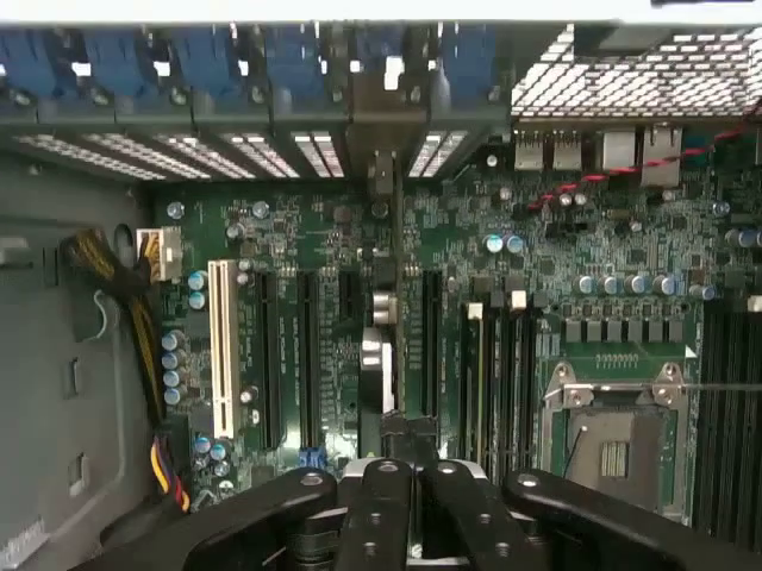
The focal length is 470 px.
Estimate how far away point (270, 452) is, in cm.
24.1
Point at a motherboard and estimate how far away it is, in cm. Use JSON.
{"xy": [545, 321], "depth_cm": 23.6}
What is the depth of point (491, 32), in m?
0.095
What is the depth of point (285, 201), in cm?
23.0
